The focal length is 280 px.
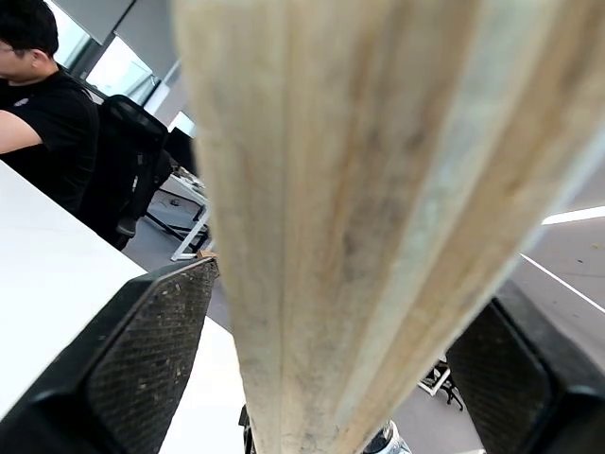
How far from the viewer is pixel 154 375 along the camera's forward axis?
6.4 centimetres

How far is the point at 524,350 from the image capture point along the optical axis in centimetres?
5.2

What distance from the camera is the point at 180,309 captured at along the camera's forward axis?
2.89 inches

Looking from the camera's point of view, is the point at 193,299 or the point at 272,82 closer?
the point at 272,82

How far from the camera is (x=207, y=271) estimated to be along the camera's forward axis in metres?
0.09

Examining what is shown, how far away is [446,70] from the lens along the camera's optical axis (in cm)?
3.8

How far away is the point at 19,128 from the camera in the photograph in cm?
78.0

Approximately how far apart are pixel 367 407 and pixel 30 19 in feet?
4.06

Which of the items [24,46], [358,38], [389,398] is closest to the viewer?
[358,38]

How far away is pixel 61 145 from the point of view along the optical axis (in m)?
0.86

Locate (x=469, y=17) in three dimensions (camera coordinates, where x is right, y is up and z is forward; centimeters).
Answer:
(2.0, 2.9, 3.6)

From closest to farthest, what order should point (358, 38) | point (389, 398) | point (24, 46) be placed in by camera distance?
point (358, 38) < point (389, 398) < point (24, 46)

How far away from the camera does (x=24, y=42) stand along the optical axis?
0.76m

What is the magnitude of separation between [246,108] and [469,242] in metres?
0.04

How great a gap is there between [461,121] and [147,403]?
0.08 m

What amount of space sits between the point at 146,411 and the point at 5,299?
0.51 m

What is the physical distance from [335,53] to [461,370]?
0.08 meters

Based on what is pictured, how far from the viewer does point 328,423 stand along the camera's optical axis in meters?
0.08

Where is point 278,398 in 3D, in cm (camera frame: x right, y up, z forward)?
(-0.8, -3.9, 7.3)

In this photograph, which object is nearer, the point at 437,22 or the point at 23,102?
the point at 437,22

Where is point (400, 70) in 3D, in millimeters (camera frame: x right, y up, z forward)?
(12, 23, 38)

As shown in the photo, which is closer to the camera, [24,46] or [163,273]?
[163,273]
